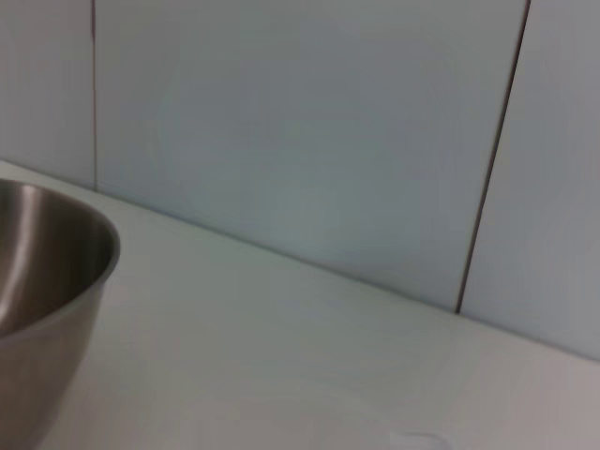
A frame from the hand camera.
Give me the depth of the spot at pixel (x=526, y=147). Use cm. 38.9 cm
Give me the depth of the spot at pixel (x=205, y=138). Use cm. 52.7 cm
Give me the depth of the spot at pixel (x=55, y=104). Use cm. 61.7 cm
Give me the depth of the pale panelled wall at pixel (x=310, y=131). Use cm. 47.0 cm
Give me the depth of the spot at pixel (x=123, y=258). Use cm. 46.9 cm
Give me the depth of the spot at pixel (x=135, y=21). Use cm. 53.3 cm
